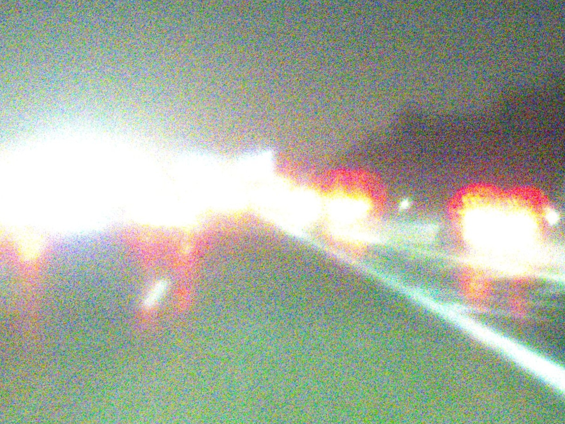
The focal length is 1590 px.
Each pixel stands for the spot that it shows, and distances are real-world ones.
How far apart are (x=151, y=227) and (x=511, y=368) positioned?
40.3 m

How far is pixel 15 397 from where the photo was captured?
1175cm

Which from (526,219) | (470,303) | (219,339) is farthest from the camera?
(526,219)

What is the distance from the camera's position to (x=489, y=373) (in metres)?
13.6

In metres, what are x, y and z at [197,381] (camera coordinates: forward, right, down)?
(12.76, -0.68, 1.35)

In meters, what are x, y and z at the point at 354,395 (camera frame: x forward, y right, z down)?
(11.67, 0.53, 1.33)

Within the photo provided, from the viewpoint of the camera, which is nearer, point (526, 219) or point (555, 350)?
point (555, 350)

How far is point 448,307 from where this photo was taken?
20748 millimetres

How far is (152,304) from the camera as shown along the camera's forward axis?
2135cm

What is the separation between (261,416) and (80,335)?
614 cm

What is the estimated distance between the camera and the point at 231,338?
1649 cm

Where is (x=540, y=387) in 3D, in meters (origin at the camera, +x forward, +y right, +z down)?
(12.65, 2.06, 1.39)

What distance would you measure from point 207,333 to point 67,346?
69.6 inches

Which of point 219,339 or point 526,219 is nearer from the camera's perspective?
point 219,339

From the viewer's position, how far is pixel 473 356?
48.2ft

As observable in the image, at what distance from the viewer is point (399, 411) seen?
35.9ft

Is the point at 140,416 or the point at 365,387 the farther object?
the point at 365,387

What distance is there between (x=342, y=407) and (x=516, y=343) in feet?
17.7

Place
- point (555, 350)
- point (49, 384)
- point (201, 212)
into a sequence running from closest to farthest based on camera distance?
point (49, 384)
point (555, 350)
point (201, 212)

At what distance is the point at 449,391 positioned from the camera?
39.7 ft

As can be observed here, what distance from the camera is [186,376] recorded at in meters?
13.2

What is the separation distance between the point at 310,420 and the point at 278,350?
191 inches

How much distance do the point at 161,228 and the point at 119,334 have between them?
3733 centimetres
